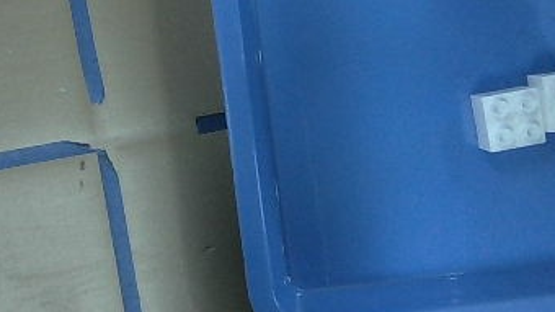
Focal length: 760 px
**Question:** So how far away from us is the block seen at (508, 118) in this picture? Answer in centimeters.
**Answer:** 42.8 cm or so.

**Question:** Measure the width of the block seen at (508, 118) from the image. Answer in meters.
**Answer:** I'd put it at 0.037 m.

